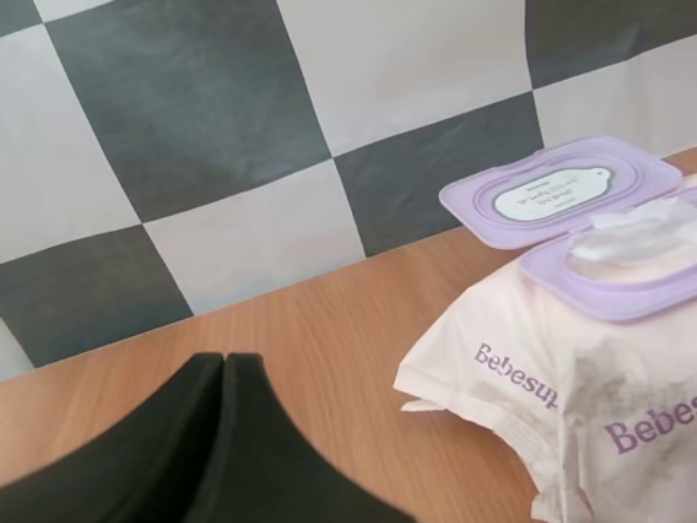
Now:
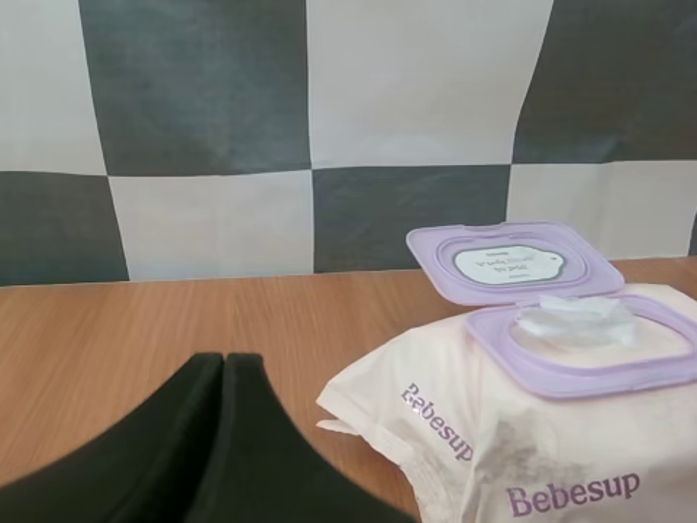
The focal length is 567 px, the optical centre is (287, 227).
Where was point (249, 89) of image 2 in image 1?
[248, 99]
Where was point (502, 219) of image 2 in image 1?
[537, 149]
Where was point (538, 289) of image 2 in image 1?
[589, 210]
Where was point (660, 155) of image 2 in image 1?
[690, 30]
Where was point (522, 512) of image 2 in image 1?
[627, 446]
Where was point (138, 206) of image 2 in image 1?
[180, 244]
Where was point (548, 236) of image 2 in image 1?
[587, 152]
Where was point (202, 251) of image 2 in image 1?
[252, 268]
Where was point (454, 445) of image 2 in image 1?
[541, 395]
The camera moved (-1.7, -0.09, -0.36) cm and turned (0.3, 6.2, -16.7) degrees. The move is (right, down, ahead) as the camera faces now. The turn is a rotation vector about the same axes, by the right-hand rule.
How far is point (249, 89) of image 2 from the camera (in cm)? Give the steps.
Match in image 1: (248, 99)
Lens distortion: small
With the camera's turn undone = (248, 99) rotated by (-0.3, -6.2, 16.7) degrees = (225, 86)
Parallax in x = 225 − 249 = -24 px
Pixels from centre = 225 − 287 = -62 px
Depth = (focal length × move right − pixels from centre × move ahead) / parallax = (567 × (-1.7) − (-62) × (-0.36)) / (-24) = (-963.9 − 22.32) / (-24) = -986.22 / (-24) = 41.1 cm
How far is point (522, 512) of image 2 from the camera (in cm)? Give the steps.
Match in image 1: (627, 446)
Lens distortion: small
With the camera's turn undone = (627, 446) rotated by (-0.3, -6.2, 16.7) degrees = (478, 514)
Parallax in x = 478 − 522 = -44 px
Pixels from centre = 478 − 287 = 191 px
Depth = (focal length × move right − pixels from centre × move ahead) / parallax = (567 × (-1.7) − 191 × (-0.36)) / (-44) = (-963.9 − (-68.76)) / (-44) = -895.14 / (-44) = 20.3 cm
